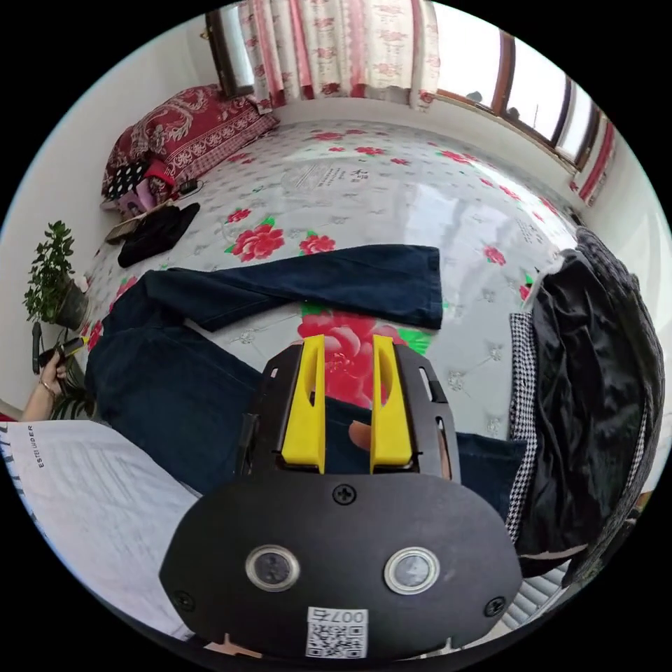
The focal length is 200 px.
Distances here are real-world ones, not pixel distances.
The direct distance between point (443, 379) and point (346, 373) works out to 0.203 metres.
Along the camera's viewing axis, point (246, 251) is 0.520 metres out.
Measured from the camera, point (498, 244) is 0.519 metres away.
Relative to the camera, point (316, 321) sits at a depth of 0.426 metres.
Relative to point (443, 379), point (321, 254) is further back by 0.108 metres.
